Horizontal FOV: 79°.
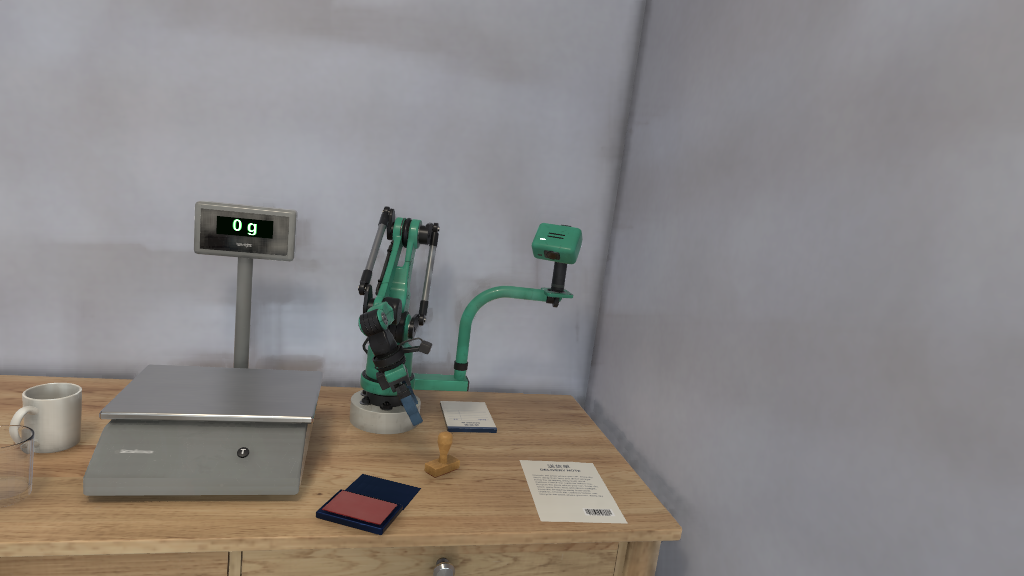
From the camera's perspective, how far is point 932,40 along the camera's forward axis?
69.5 centimetres

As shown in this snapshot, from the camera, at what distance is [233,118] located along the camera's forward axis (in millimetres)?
1311

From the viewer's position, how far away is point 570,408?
151.0 centimetres

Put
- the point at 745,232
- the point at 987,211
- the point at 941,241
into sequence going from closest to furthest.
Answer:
the point at 987,211 → the point at 941,241 → the point at 745,232

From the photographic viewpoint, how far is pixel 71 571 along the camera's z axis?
2.840 feet

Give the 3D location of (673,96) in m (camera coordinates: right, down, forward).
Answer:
(0.333, -0.395, 1.283)

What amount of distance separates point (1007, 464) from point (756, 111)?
2.032 ft

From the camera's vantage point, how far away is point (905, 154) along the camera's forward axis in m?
0.718

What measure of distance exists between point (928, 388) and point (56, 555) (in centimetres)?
108.5

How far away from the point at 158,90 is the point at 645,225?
1.052 m

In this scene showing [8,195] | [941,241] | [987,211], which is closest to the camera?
[987,211]

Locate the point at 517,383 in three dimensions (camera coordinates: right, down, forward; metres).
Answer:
(0.014, 0.243, 1.581)

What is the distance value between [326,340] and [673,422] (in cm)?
79.8

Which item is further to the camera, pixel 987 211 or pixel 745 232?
pixel 745 232

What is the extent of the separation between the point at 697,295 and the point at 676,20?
0.593 metres

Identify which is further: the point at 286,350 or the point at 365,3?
the point at 286,350

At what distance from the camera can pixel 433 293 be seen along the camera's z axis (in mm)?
1485

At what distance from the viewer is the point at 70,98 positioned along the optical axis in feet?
4.067

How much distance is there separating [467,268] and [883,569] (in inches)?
39.91

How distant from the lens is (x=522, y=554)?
1.020 m

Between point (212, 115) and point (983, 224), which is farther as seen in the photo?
point (212, 115)

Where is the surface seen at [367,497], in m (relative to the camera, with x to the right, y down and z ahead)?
(-0.229, 0.332, 0.986)

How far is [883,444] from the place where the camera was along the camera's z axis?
71.8 centimetres
